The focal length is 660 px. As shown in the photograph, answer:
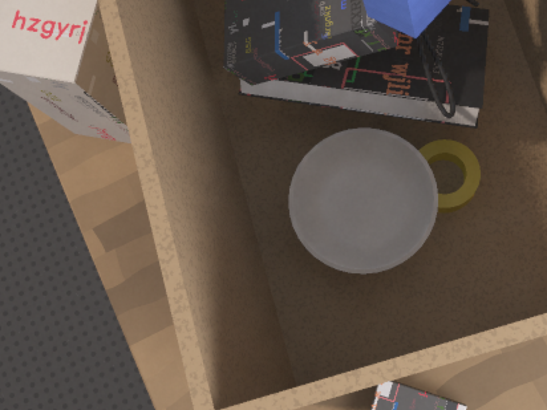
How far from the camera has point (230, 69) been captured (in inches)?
17.63

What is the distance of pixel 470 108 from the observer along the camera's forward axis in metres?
0.44

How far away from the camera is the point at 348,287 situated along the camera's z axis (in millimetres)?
494

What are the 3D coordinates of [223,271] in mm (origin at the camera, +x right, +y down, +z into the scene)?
(-27, 37, 373)

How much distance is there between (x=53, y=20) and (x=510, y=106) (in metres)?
0.33

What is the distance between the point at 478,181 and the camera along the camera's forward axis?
47.4 centimetres

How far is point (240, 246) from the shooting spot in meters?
0.45

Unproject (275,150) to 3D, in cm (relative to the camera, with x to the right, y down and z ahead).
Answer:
(0.2, -4.3, 53.0)

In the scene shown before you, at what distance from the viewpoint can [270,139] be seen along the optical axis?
533 millimetres

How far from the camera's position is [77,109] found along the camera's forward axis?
0.49 metres

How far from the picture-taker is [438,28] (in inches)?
19.31

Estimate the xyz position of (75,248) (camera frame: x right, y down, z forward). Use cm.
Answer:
(-40.9, 9.3, 141.9)

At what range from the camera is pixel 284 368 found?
462mm
